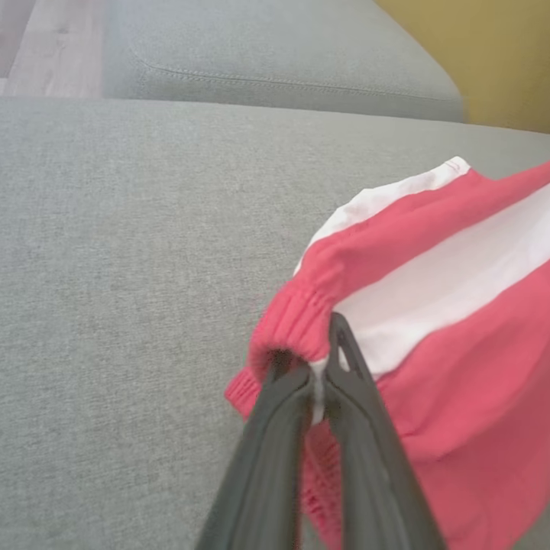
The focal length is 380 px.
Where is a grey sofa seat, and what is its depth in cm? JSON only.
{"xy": [297, 54], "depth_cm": 51.5}
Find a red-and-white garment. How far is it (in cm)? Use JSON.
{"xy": [477, 270], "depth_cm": 15.0}
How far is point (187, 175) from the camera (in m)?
0.266
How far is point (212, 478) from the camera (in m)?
0.158
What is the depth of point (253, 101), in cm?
48.9
